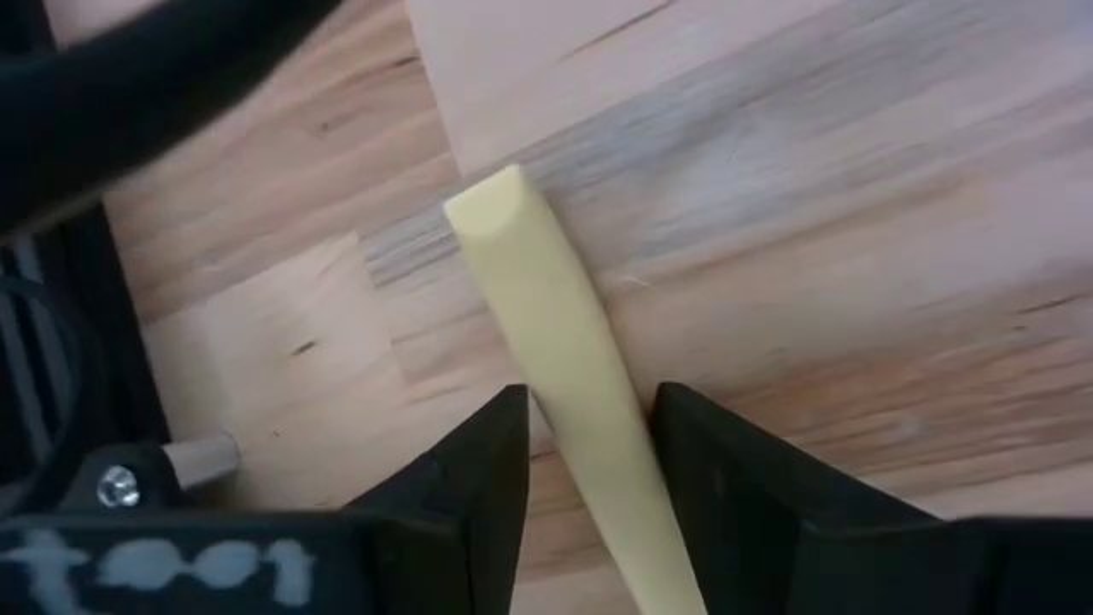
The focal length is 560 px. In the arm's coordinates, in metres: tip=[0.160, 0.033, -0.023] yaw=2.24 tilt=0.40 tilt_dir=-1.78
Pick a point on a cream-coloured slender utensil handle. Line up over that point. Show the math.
Cream-coloured slender utensil handle: pixel (555, 325)
Spot straight below the gripper: (601, 410)
Error right in the picture ≈ -0.008 m
Error up in the picture ≈ 0.016 m
Picture right, in the arm's axes = (cos(yaw), sin(yaw)) = (cos(2.24), sin(2.24)) = (-0.620, 0.784)
Picture up, in the arm's axes = (-sin(yaw), cos(yaw)) = (-0.784, -0.620)
Move = error right × picture right + error up × picture up = -0.008 × (-0.620, 0.784) + 0.016 × (-0.784, -0.620) = (-0.008, -0.016) m
Target = tip + move = (0.160, 0.033) + (-0.008, -0.016) = (0.152, 0.017) m
Distance to move = √((-0.008)² + (-0.016)²) = 0.018 m
Lined up before moving (within 0.02 m)? 0.018 < 0.02, so yes
